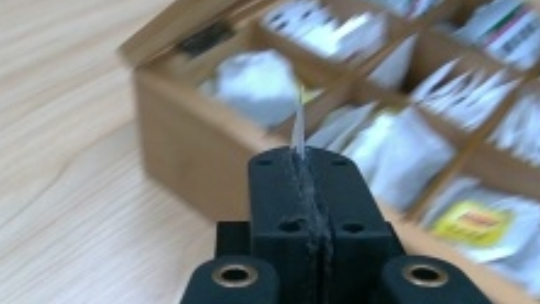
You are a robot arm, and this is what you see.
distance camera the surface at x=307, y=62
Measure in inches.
~11.5 inches
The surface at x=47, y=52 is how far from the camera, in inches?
~15.5 inches
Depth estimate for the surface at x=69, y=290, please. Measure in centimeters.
~25.2 centimeters
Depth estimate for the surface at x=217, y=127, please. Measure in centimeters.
~24.1 centimeters
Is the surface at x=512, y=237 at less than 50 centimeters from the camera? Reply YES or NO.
YES
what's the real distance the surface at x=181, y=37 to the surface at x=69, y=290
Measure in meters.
~0.136 meters
